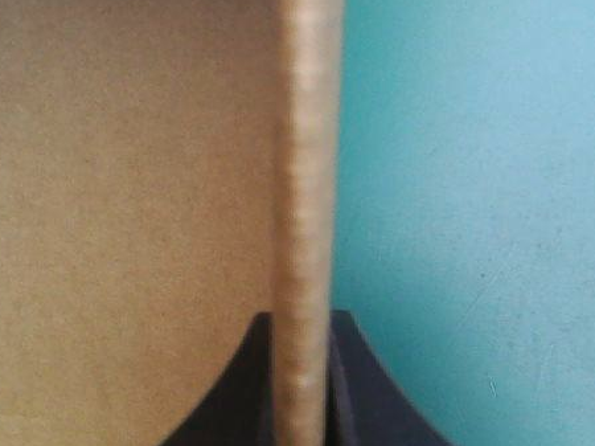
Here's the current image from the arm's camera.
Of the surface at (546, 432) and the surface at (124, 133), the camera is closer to the surface at (124, 133).
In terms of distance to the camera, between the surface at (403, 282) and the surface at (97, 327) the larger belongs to the surface at (403, 282).
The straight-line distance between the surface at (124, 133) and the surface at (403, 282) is 232 millimetres.
